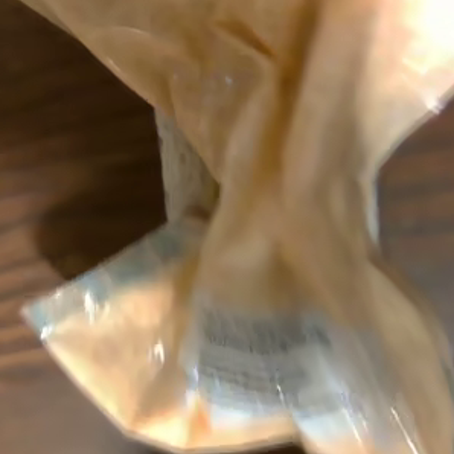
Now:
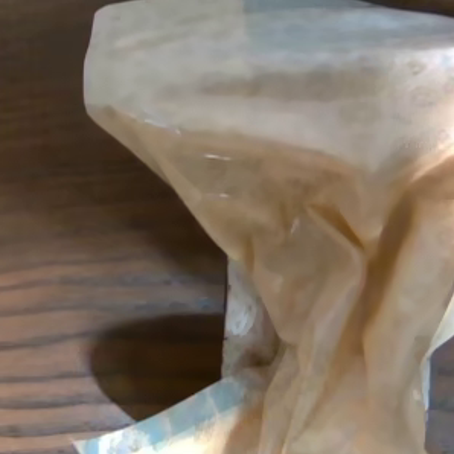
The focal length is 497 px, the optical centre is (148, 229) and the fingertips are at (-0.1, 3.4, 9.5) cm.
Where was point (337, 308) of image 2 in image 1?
[248, 118]
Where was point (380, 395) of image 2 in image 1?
[296, 191]
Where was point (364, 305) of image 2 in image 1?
[281, 116]
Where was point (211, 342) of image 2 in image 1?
[153, 206]
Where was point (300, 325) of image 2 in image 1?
[221, 150]
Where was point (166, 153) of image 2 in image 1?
out of view
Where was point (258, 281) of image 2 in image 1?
[183, 125]
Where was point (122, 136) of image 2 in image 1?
out of view
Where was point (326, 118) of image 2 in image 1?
out of view
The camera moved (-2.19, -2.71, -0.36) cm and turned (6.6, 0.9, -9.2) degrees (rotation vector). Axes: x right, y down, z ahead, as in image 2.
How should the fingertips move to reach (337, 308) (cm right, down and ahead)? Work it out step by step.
Same point in image 1: (248, 118)
Lens distortion: small
Corrected for the turn = (248, 118) rotated by (-6.6, -0.9, 9.2) degrees = (250, 193)
Disparity in y = 193 - 308 = -115 px
Pixels from centre = 193 - 229 = -36 px
Depth = (focal length × move down - pixels from centre × move ahead) / disparity = (497 × (-2.71) - (-36) × (-0.36)) / (-115) = (-1346.87 - 12.96) / (-115) = -1359.83 / (-115) = 11.8 cm
Right of the camera = (x - centre x) × depth / focal length = (337 - 148) × 11.8 / 497 = 4.5 cm
Down from the camera = (y - centre y) × depth / focal length = (308 - 229) × 11.8 / 497 = 1.9 cm
Offset = (right, down, depth) - fingertips = (4.5, 1.9, 11.8) - (-0.1, 3.4, 9.5) = (4.6, -1.5, 2.3) cm
If I closed now, would that point be between the fingertips? no
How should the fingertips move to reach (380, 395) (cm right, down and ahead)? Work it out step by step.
Same point in image 1: (296, 191)
Lens distortion: small
Corrected for the turn = (296, 191) rotated by (-6.6, -0.9, 9.2) degrees = (287, 272)
Disparity in y = 272 - 395 = -123 px
Pixels from centre = 272 - 229 = 43 px
Depth = (focal length × move down - pixels from centre × move ahead) / disparity = (497 × (-2.71) - 43 × (-0.36)) / (-123) = (-1346.87 - (-15.48)) / (-123) = -1331.39 / (-123) = 10.8 cm
Right of the camera = (x - centre x) × depth / focal length = (380 - 148) × 10.8 / 497 = 5.0 cm
Down from the camera = (y - centre y) × depth / focal length = (395 - 229) × 10.8 / 497 = 3.6 cm
Offset = (right, down, depth) - fingertips = (5.0, 3.6, 10.8) - (-0.1, 3.4, 9.5) = (5.1, 0.2, 1.3) cm
If I closed now, would that point be between the fingertips? no
